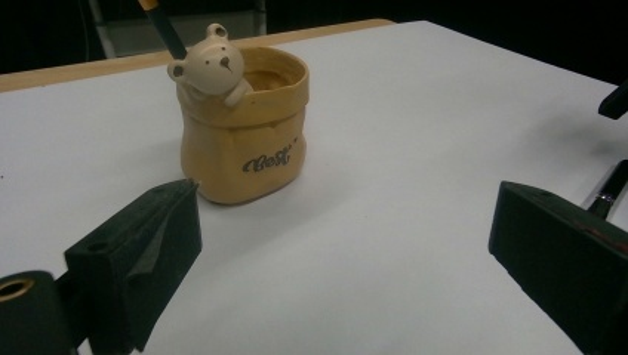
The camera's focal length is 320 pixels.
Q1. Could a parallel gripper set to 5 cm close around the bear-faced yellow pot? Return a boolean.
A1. false

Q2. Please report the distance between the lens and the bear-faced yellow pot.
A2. 17.4 cm

